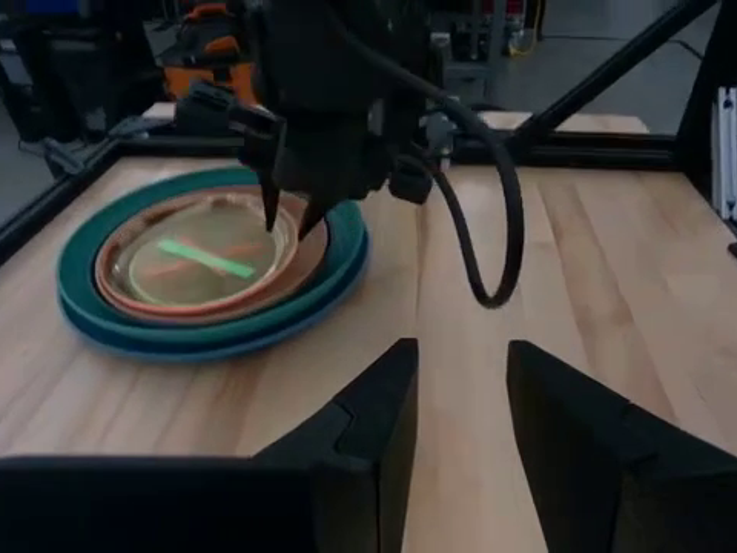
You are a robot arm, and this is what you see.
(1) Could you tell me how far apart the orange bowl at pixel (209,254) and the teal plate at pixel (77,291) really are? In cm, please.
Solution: 10.0
